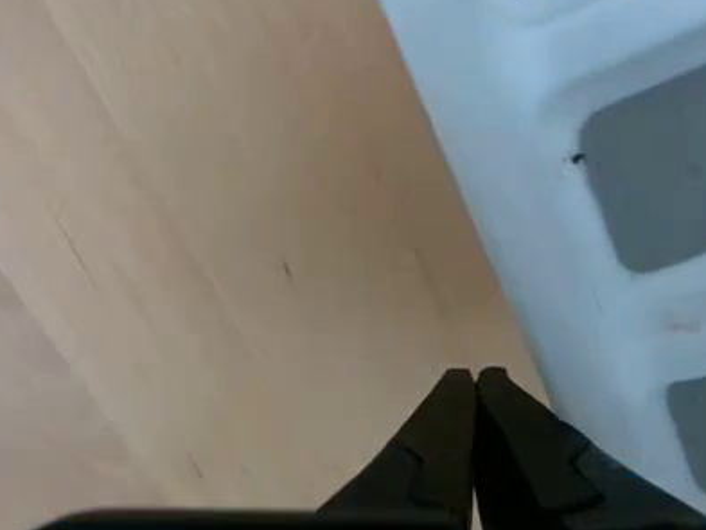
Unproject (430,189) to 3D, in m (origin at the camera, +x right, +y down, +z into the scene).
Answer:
(0.015, -0.015, 0.113)

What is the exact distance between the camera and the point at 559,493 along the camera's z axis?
0.060m

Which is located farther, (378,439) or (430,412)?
(378,439)

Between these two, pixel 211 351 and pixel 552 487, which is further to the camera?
pixel 211 351

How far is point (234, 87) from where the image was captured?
115 millimetres

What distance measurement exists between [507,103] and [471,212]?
22 mm

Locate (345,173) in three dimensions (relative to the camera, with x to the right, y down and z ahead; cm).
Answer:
(-0.1, -1.8, 11.5)

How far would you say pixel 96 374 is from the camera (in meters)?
0.141

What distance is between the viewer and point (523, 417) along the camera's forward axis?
3.13 inches

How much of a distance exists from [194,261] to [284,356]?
0.091ft

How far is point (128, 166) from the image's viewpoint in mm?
124

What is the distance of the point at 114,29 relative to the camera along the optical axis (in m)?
0.116

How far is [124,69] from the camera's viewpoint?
118mm

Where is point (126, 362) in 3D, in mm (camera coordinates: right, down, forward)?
(-51, 22, 138)

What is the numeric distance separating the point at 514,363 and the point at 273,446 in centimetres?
5.9

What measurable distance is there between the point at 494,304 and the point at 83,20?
0.096 m

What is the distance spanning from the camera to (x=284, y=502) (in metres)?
0.145

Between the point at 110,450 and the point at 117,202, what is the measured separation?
0.206ft

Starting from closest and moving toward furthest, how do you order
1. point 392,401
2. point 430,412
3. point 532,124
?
point 430,412 < point 532,124 < point 392,401

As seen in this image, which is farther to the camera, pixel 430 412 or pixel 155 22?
pixel 155 22

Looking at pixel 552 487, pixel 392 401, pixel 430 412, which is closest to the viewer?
pixel 552 487

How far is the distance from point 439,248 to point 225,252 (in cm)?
4.5

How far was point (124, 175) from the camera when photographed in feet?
0.408
